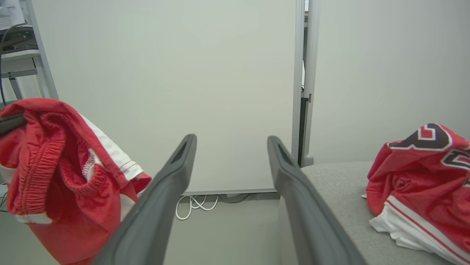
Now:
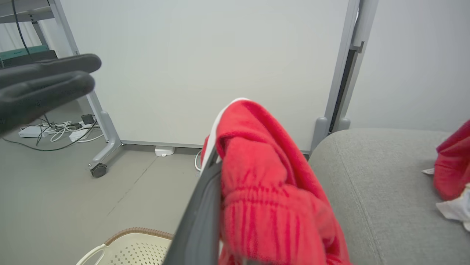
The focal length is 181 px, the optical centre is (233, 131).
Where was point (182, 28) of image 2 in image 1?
[162, 89]
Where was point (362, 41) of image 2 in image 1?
[310, 93]
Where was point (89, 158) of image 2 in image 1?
hidden
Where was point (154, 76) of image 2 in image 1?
[135, 129]
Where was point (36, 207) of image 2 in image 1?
out of view
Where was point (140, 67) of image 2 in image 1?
[122, 123]
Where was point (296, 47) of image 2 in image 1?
[259, 100]
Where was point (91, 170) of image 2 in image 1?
hidden
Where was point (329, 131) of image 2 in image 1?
[299, 167]
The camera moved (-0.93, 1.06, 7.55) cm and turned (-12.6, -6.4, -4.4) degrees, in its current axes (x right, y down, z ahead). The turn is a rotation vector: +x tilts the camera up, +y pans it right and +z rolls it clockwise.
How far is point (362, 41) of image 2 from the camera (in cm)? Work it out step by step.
Match in image 1: (310, 93)
Lens distortion: too large to triangulate
Depth ~ 53.2 cm
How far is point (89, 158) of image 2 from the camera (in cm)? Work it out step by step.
Match in image 1: hidden, so can't triangulate
Depth ~ 93.4 cm
